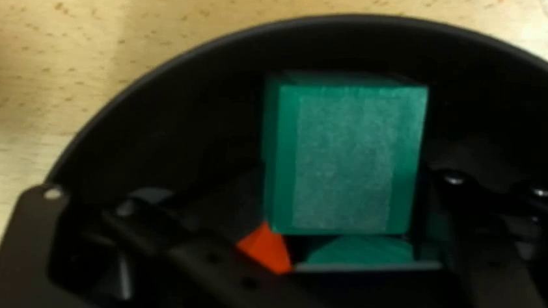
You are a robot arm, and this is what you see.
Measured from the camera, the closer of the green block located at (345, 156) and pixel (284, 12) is the green block located at (345, 156).
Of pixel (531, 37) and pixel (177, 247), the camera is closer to pixel (177, 247).
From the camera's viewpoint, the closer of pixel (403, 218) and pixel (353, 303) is pixel (353, 303).
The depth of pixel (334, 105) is 12.4 centimetres.
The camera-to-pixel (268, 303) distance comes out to 7.9 centimetres.
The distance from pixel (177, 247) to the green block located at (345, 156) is 5.5 centimetres.
